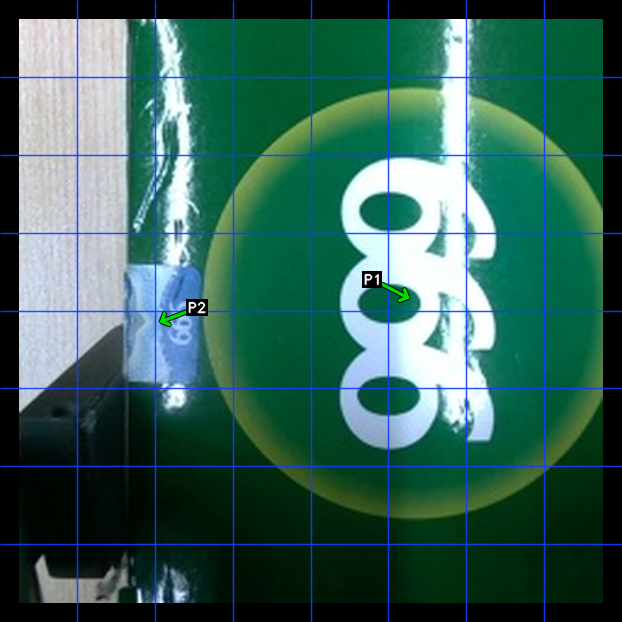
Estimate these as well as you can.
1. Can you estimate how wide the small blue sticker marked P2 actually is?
1.0 centimeters.
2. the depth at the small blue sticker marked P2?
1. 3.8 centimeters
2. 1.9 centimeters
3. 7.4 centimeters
3
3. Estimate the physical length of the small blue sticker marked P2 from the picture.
1.6 centimeters.
